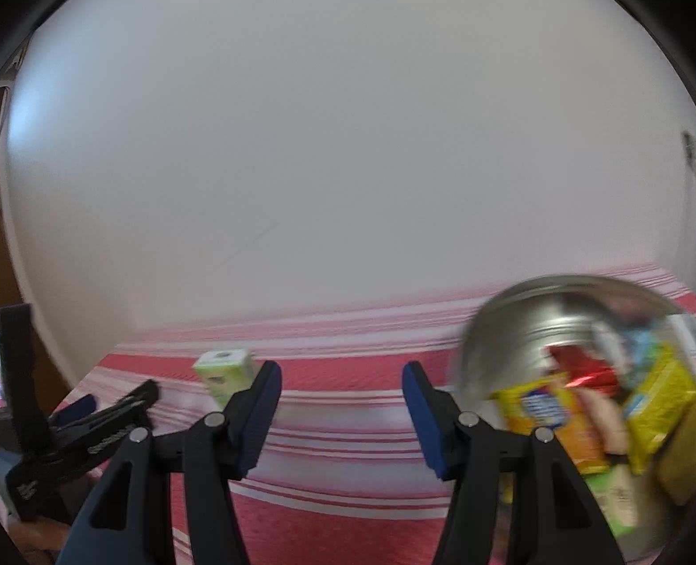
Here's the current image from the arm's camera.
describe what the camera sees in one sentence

Black gripper fingers face a red, pink and white striped cloth with a small green and white box on the left and a metal bowl of colorful packets on the right, against a plain pale wall.

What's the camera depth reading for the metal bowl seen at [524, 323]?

23.1 centimetres

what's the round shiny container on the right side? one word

bowl

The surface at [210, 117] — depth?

32.4 centimetres

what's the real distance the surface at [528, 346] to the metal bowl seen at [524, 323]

2.4 centimetres

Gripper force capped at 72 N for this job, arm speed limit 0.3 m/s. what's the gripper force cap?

The gripper force cap is 72 N.

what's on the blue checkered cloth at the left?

cloth is red/white striped; a small green-white box

